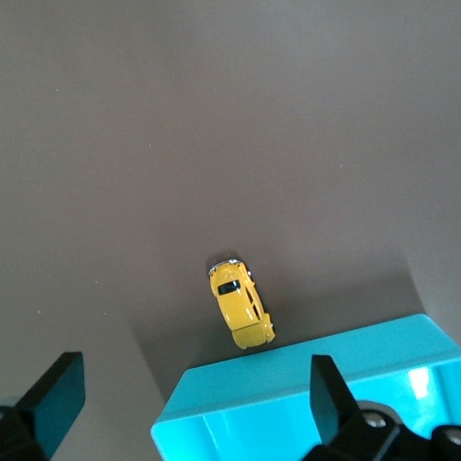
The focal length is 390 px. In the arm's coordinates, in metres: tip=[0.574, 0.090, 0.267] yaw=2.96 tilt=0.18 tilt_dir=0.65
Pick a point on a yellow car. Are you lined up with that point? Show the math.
Yellow car: at (234, 290)
Where the gripper would land: (244, 215)
Error right in the picture ≈ -0.009 m
Error up in the picture ≈ -0.077 m
Picture right, in the arm's axes = (cos(yaw), sin(yaw)) = (cos(2.96), sin(2.96)) = (-0.984, 0.181)
Picture up, in the arm's axes = (-sin(yaw), cos(yaw)) = (-0.181, -0.984)
Move = error right × picture right + error up × picture up = -0.009 × (-0.984, 0.181) + (-0.077) × (-0.181, -0.984) = (0.023, 0.074) m
New position = tip + move = (0.574, 0.090) + (0.023, 0.074) = (0.597, 0.164) m
Distance to move = √(0.023² + 0.074²) = 0.077 m
Lined up (within 0.02 m)? 0.077 ≥ 0.02, so no
